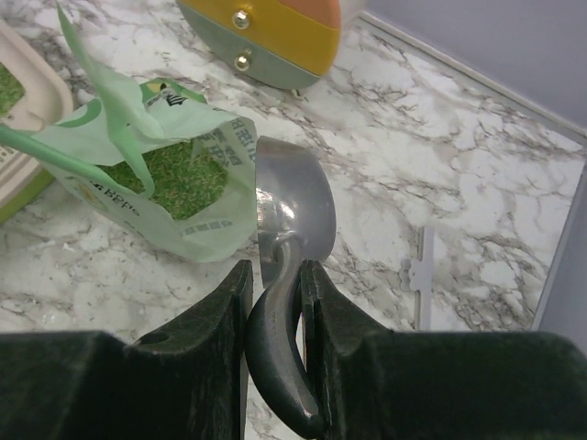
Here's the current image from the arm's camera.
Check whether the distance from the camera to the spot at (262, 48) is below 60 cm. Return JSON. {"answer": true}
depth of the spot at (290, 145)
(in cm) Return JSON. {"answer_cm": 20.3}
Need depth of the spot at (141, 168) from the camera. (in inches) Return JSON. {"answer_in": 9.8}
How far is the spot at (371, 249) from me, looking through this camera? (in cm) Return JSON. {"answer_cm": 51.5}
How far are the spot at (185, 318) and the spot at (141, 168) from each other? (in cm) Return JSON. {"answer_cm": 19.2}
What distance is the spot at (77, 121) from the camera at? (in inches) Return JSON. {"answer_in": 13.7}
